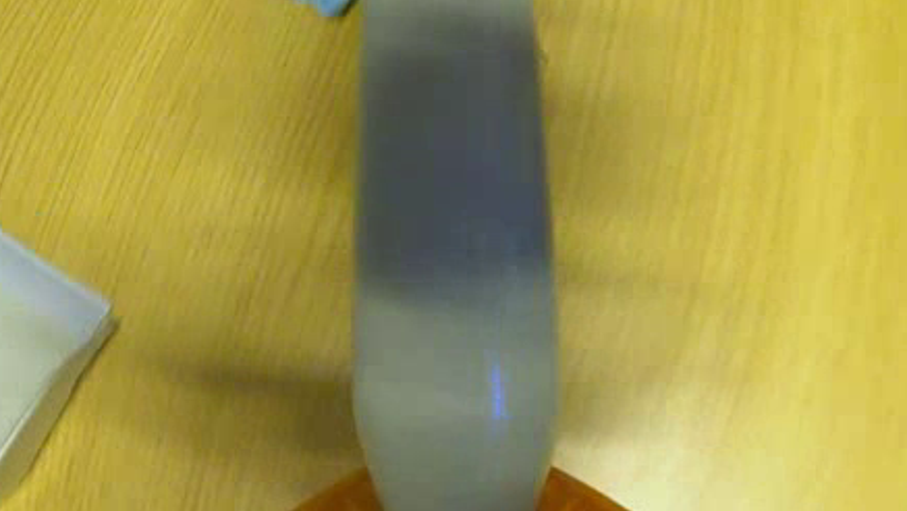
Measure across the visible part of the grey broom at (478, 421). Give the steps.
Real span ≈ 3.1 cm
Opposite edges: (358, 421), (553, 421)
Apparent span = 553 − 358 = 195 px
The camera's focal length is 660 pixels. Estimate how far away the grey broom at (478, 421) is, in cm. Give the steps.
Depth = focal length × real span ÷ apparent span = 660 × 3.1 ÷ 195 = 10.5 cm
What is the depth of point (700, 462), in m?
0.169
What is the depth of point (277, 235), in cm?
18.4
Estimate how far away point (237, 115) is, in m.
0.191
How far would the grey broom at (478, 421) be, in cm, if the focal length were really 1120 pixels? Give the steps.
Depth = focal length × real span ÷ apparent span = 1120 × 3.1 ÷ 195 = 17.8 cm
